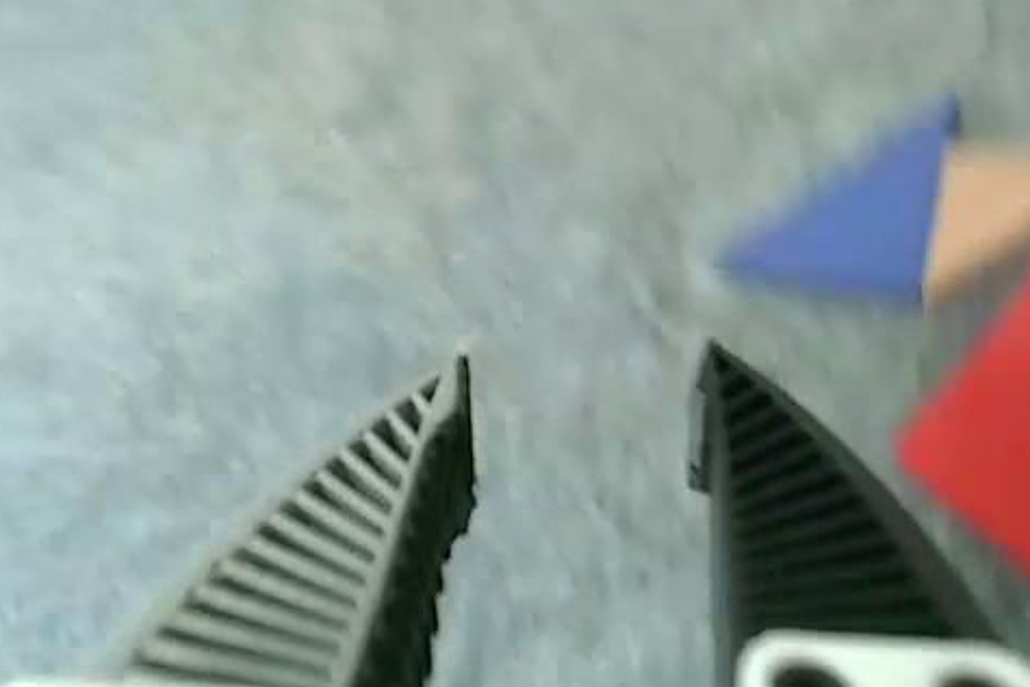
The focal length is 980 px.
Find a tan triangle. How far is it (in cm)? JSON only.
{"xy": [1002, 193], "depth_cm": 20.4}
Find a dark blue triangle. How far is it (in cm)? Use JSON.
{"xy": [853, 237], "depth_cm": 21.2}
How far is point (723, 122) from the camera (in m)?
0.241
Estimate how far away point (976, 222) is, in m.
0.203
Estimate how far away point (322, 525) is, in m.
0.094
